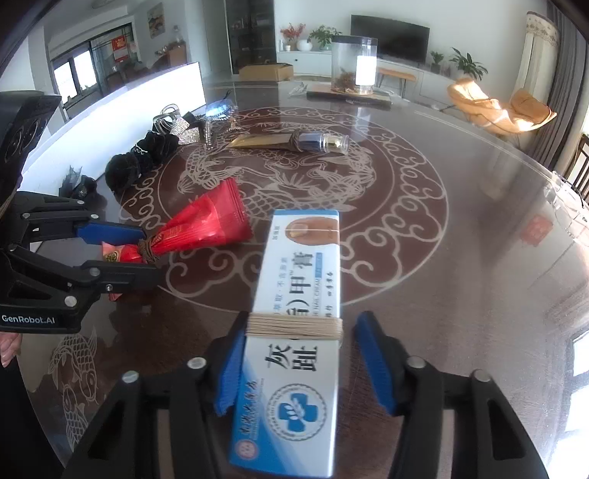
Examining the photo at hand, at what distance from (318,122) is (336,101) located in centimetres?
11.6

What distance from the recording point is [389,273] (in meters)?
0.144

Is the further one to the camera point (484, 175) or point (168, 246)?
point (484, 175)

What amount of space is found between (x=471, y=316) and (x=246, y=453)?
15.0 centimetres

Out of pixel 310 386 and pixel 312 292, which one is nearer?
pixel 310 386

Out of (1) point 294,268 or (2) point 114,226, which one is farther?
(2) point 114,226

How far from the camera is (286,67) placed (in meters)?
2.317

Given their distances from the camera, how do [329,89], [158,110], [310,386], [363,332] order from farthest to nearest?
[329,89]
[158,110]
[363,332]
[310,386]

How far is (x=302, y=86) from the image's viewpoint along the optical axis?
1.410ft

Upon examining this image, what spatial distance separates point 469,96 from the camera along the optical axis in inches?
51.18

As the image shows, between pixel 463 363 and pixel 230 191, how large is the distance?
0.181 meters

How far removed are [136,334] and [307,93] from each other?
1.481 feet

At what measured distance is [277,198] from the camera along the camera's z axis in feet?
0.636

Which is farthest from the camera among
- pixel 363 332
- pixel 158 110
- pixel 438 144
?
pixel 158 110

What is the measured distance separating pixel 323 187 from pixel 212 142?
15.4 cm

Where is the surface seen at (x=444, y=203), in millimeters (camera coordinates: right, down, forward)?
(139, -36, 187)

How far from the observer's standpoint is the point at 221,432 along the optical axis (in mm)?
86

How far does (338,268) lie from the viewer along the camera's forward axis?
11.7cm

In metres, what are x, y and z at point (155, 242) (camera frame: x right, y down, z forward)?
(-0.091, 0.000, 0.136)

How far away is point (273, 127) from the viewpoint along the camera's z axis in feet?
0.955

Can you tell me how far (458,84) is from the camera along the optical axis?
130.7 centimetres

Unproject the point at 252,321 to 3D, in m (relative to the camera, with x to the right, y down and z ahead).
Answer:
(-0.019, 0.037, 0.101)
